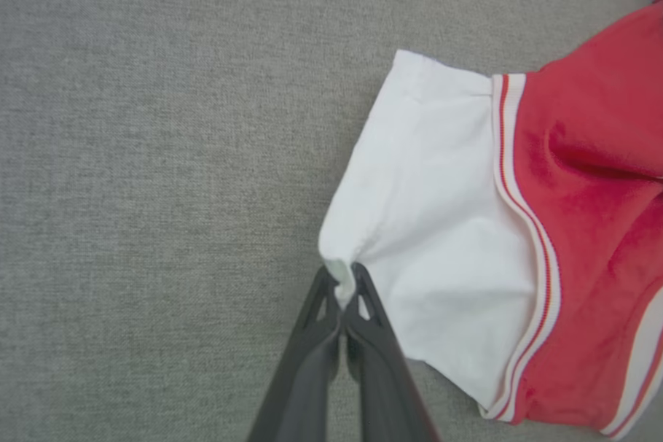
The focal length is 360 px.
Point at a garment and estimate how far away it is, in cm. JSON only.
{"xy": [642, 170], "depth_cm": 18.0}
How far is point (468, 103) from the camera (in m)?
0.168
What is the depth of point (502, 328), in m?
0.161
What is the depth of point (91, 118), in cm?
13.6
